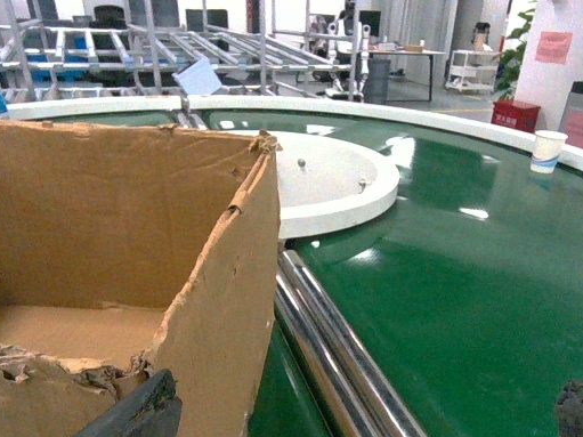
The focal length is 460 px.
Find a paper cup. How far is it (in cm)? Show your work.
Location: (547, 148)
Opposite edges: (545, 172), (551, 132)
Span in the image = √((551 - 545)² + (172 - 132)²) = 40 px
Actual span ≈ 9.9 cm
Depth = focal length · actual span / span in the image = 460 · 9.9 / 40 = 113.8 cm
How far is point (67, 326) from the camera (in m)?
0.460
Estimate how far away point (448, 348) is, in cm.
50.1
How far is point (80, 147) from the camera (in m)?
0.407
